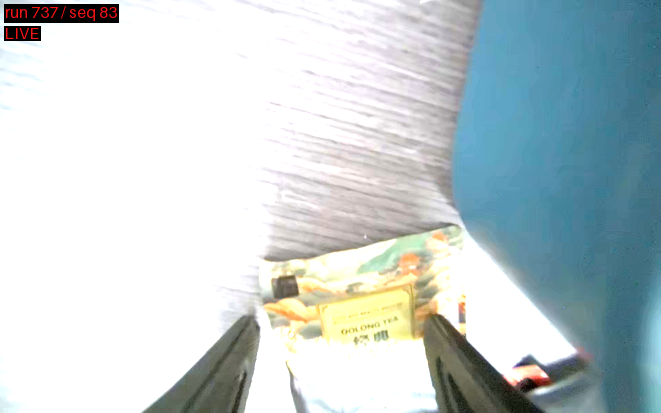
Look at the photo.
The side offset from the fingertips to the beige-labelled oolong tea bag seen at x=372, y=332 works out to 14 millimetres to the right.
